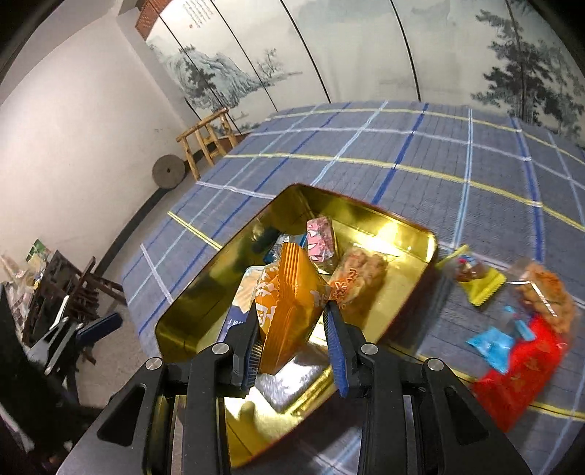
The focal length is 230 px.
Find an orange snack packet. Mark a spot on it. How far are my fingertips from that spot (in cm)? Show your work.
Where the fingertips would meet: at (295, 310), depth ≈ 12.9 cm
Orange snack packet: at (291, 291), depth ≈ 10.5 cm
Ahead = object depth - fingertip depth = 10.5 - 12.9 = -2.4 cm
Right of the fingertips ≈ -0.2 cm
Down from the fingertips ≈ -1.6 cm
Distance = √(ahead² + right² + down²) = √((-2.4)² + (-0.2)² + (-1.6)²) = 2.9 cm
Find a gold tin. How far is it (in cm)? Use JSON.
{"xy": [192, 323], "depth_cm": 23.7}
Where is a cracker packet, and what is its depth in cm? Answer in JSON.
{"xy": [480, 281], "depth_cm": 13.1}
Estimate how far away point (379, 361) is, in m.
0.069
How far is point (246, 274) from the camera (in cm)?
24.0
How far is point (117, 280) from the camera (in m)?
1.914
